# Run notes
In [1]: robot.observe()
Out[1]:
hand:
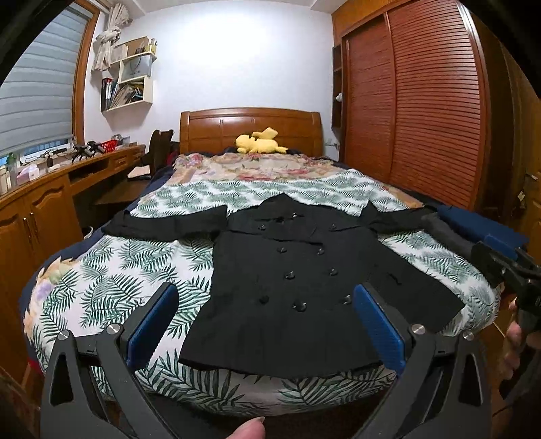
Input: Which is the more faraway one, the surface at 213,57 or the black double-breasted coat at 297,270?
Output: the surface at 213,57
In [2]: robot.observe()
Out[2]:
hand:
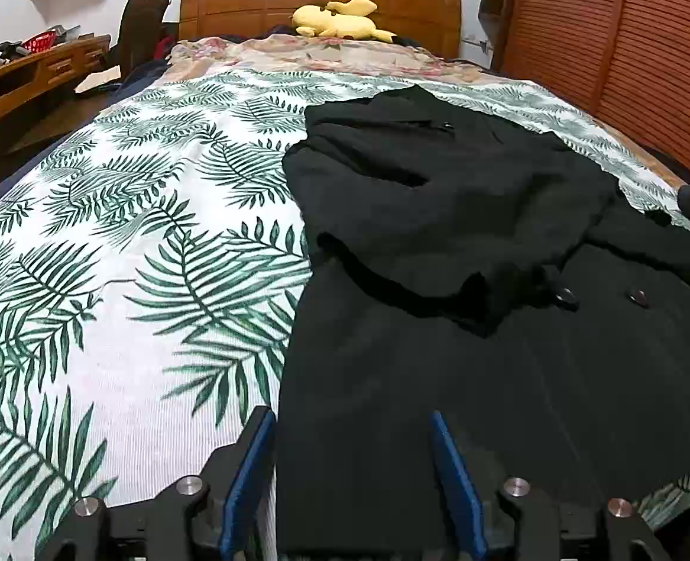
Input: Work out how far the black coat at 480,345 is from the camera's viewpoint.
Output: 15.5 centimetres
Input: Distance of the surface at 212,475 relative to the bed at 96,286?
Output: 17.0 centimetres
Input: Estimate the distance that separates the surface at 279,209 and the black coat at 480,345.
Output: 18.6 centimetres
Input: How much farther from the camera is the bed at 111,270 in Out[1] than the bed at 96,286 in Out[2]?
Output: 21.3 centimetres
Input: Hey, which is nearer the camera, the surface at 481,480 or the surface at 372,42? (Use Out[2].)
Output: the surface at 481,480
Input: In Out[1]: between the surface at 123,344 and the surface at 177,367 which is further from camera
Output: the surface at 177,367
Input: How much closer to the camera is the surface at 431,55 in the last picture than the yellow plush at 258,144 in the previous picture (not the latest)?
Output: 26.9 centimetres
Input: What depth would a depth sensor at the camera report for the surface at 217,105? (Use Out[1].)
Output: 173.8 centimetres
